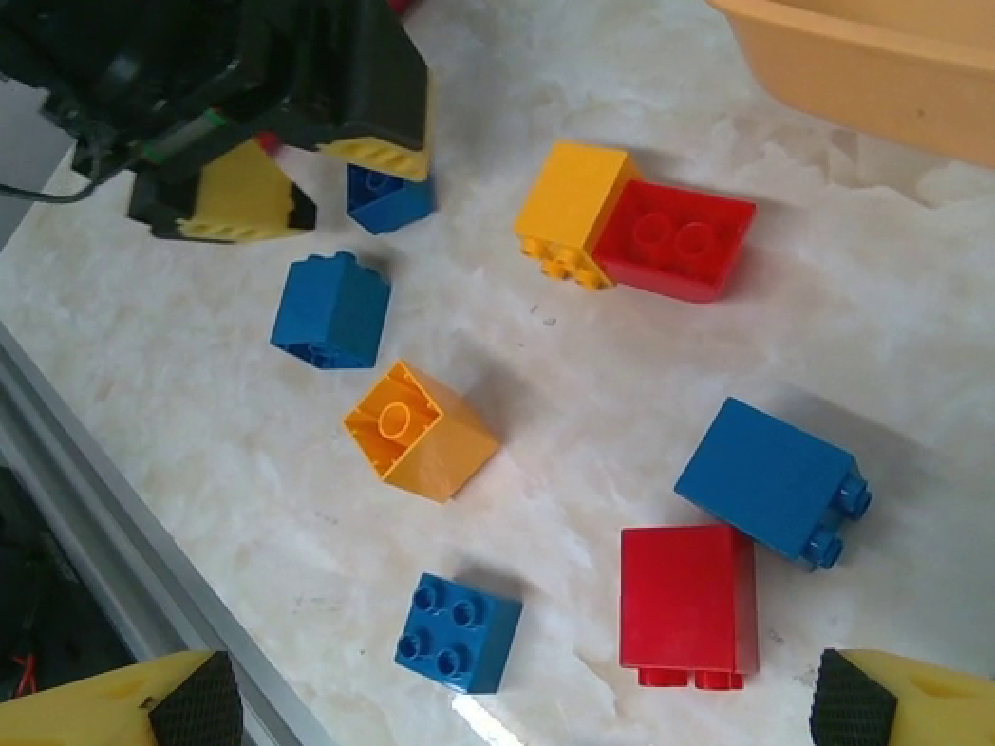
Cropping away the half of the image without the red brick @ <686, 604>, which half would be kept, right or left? right
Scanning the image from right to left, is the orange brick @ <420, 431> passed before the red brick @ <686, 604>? no
